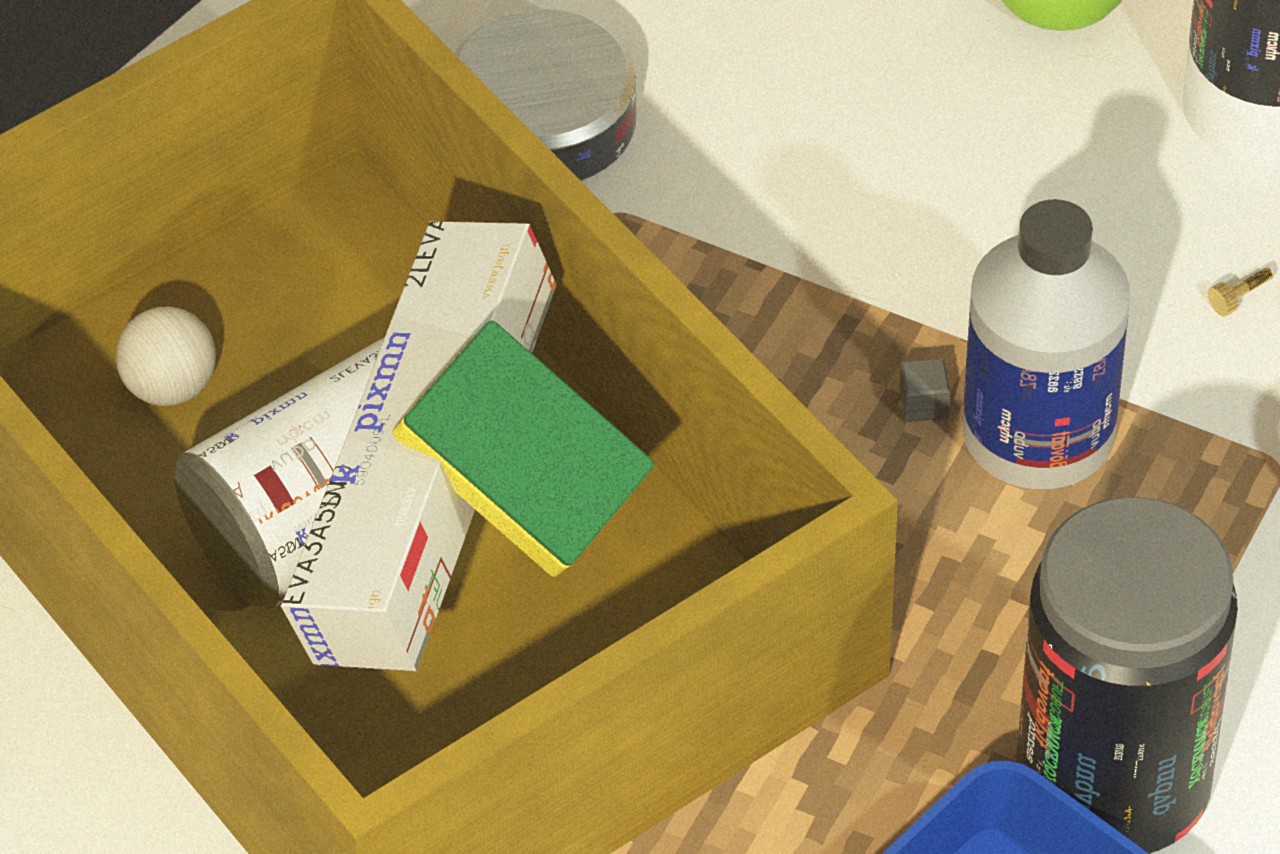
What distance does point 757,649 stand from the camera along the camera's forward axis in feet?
6.06

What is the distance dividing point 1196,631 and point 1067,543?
0.06 metres

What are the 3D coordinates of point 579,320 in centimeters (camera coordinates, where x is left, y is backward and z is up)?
(2.6, -199.0, 4.5)

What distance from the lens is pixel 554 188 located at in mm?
1944

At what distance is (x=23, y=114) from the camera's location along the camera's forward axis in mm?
3026

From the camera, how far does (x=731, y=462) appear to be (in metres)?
1.93

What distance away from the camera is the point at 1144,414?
2.02 metres

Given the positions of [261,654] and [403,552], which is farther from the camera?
[261,654]

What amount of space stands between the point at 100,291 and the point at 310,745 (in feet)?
1.17

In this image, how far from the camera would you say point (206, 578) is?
6.455ft

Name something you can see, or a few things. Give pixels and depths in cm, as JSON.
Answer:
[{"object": "box", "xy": [392, 487], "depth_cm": 184.9}, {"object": "bolt", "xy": [1230, 295], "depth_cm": 204.2}]

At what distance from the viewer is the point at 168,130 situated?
2015 mm

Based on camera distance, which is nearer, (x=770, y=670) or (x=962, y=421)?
(x=770, y=670)

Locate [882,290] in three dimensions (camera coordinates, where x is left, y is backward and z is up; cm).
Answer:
(-10.7, -206.3, 6.0)

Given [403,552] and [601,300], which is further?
[601,300]

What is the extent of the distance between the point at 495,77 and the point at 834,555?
1.186 ft

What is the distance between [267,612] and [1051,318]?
13.74 inches

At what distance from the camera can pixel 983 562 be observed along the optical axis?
197.0 centimetres
